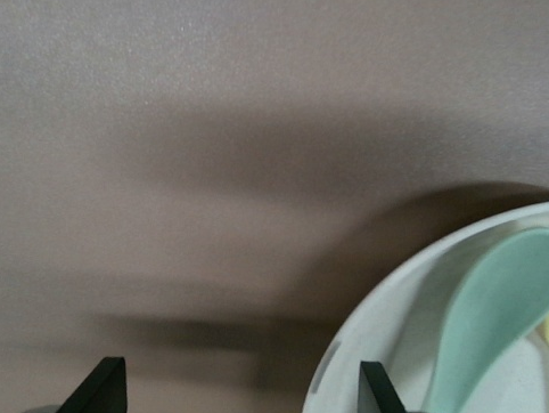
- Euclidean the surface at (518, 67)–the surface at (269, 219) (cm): 10.9
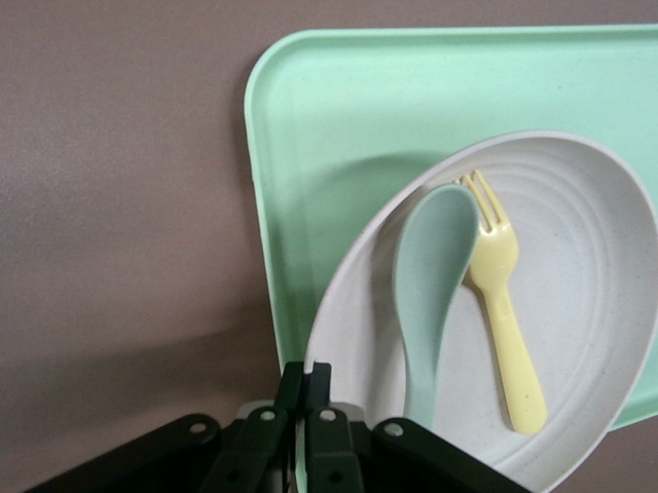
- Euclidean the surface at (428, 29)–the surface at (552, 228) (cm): 11.0
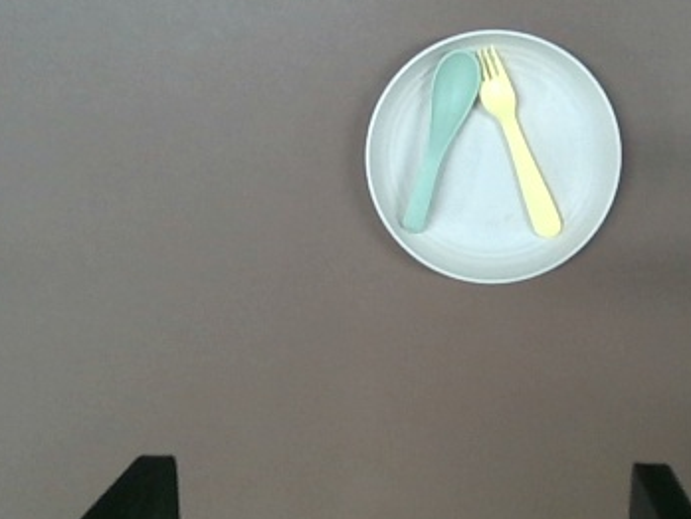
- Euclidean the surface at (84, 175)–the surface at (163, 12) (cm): 15.0
